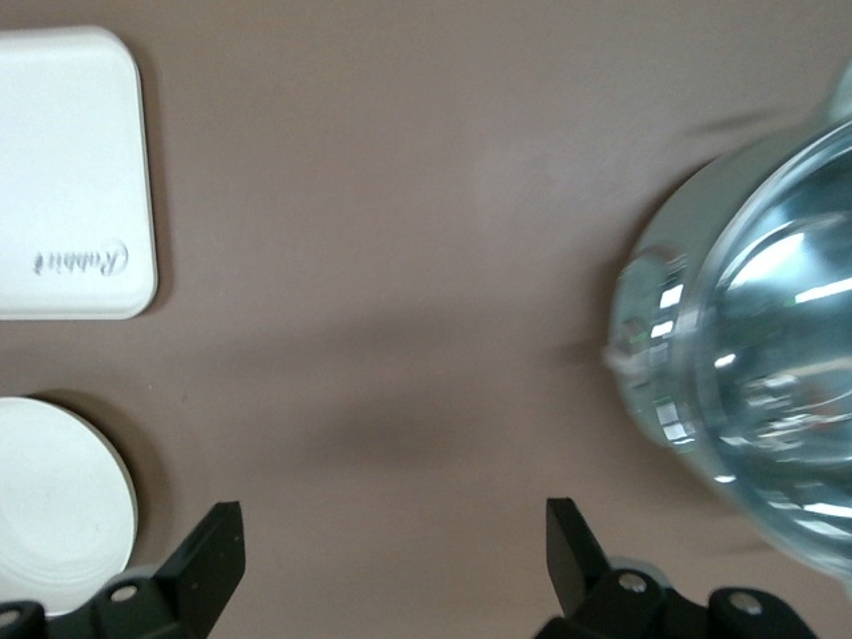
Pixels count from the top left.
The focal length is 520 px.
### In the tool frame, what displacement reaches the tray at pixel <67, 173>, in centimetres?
left: 28.1 cm, up: 15.0 cm, forward: 27.3 cm

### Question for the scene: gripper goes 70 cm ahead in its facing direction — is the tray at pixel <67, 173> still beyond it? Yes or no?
no

